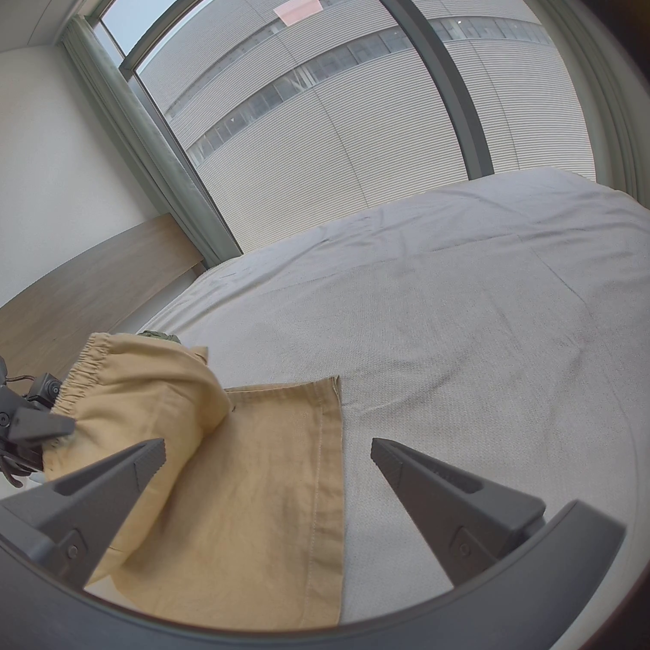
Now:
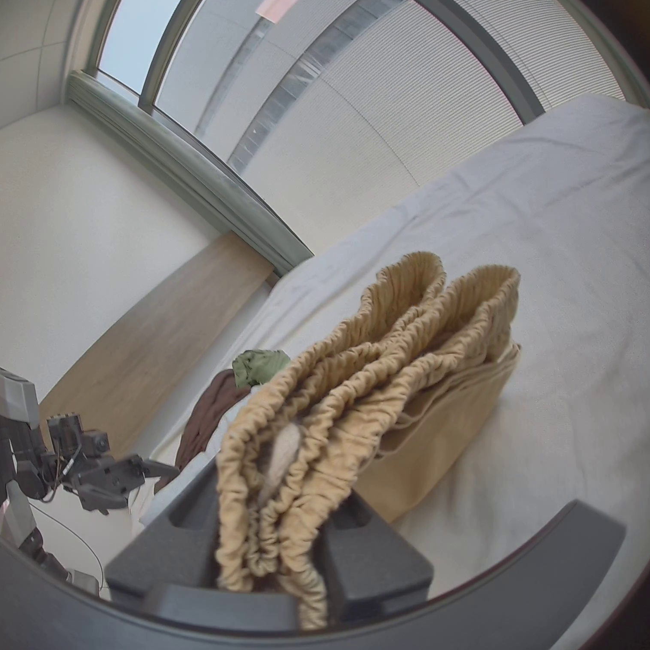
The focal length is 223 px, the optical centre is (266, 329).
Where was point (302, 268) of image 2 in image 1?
[227, 265]
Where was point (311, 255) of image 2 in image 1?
[240, 253]
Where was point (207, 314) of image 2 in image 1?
[125, 291]
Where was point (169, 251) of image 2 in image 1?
[103, 221]
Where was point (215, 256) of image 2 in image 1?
[146, 235]
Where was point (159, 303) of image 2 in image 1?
[80, 271]
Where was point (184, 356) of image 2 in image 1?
[94, 328]
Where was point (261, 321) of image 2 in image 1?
[174, 307]
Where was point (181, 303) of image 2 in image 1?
[101, 275]
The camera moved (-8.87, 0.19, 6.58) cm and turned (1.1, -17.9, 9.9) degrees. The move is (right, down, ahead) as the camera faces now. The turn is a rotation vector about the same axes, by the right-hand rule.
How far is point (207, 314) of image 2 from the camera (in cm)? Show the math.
Same point in image 1: (125, 291)
Lens distortion: too large to triangulate
Estimated depth ≈ 111.5 cm
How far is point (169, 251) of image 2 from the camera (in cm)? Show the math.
Same point in image 1: (103, 221)
Lens distortion: too large to triangulate
Estimated depth ≈ 117.5 cm
